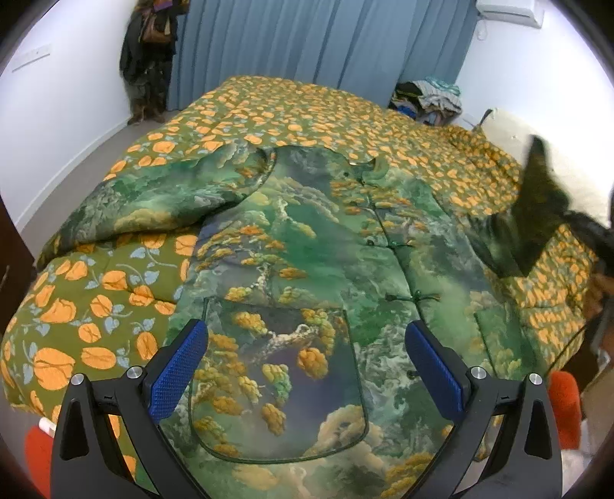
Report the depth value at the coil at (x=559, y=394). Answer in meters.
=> I'd need a view that shows the coil, and this one doesn't.
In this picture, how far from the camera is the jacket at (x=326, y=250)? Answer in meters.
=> About 0.292 m from the camera.
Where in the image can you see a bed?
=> (x=269, y=104)
